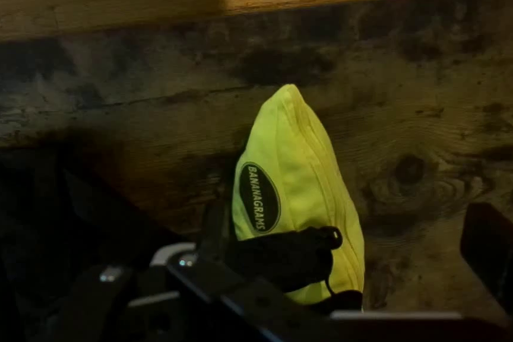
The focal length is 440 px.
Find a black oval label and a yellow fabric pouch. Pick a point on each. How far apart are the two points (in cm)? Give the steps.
Black oval label: pixel (259, 195), depth ≈ 29.0 cm
Yellow fabric pouch: pixel (290, 198), depth ≈ 28.3 cm
Difference across the image ≈ 2.1 cm
Depth difference = 29.0 − 28.3 = 0.7 cm
Total distance = √(difference across the image² + depth difference²) = √(2.1² + 0.7²) = 2.2 cm
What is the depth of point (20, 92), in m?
0.303
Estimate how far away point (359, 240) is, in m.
0.321
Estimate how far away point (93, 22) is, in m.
0.293
